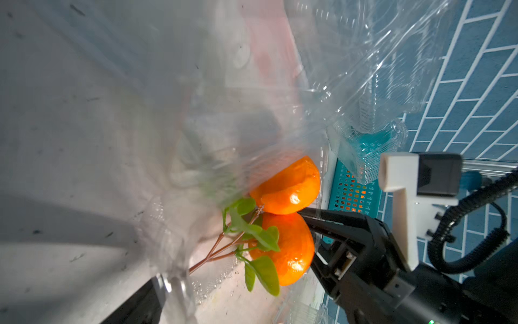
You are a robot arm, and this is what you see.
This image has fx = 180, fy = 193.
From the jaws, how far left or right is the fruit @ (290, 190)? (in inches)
1.1 in to the right
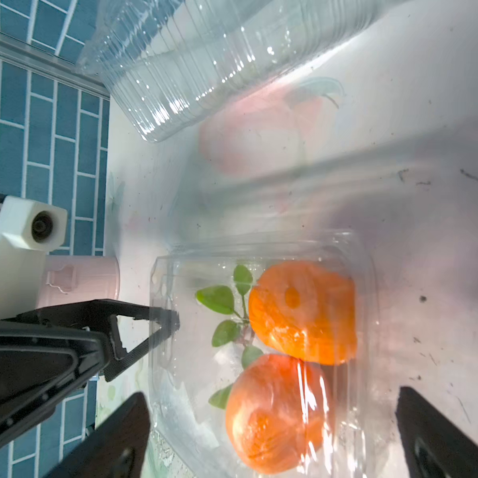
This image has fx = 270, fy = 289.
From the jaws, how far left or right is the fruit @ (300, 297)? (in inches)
0.7 in to the right
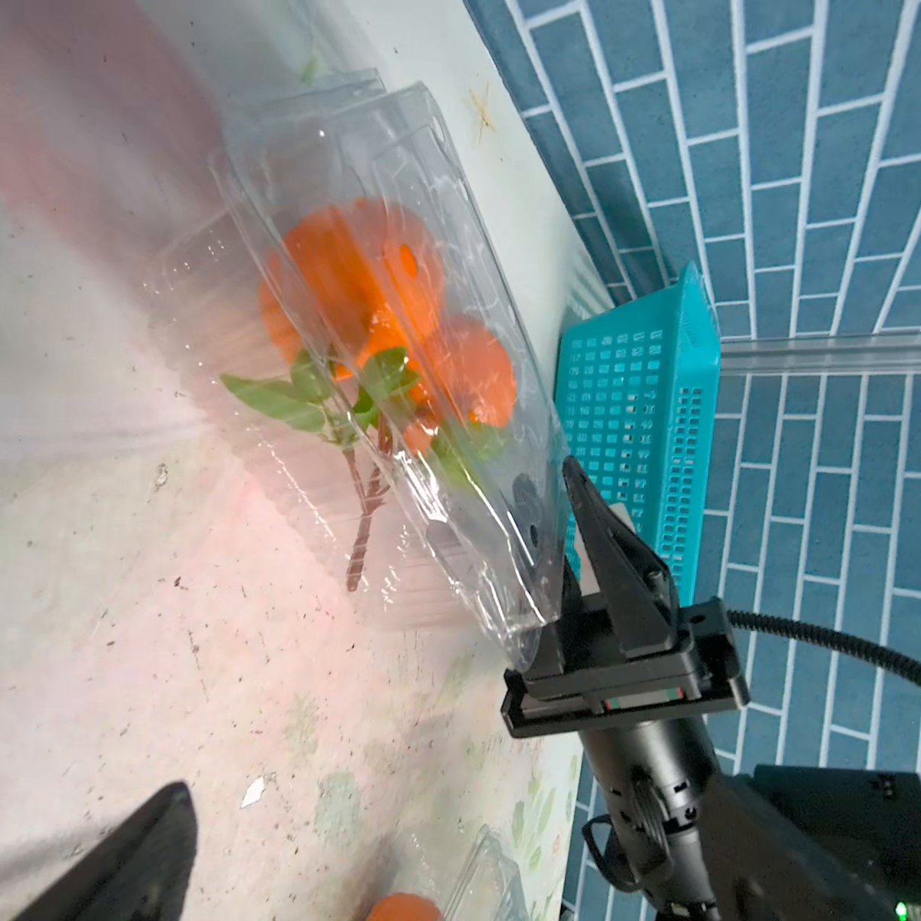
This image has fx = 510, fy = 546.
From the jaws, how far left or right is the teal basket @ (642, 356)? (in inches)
6.0 in to the right
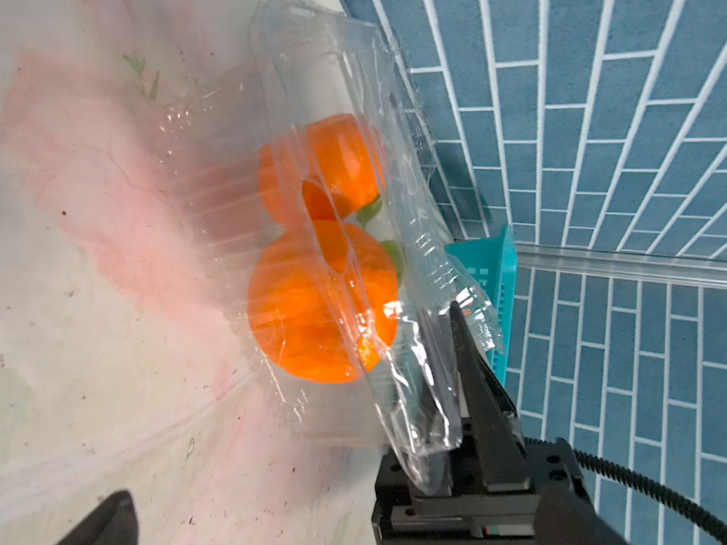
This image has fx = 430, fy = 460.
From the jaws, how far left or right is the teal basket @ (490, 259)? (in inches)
6.5 in to the right
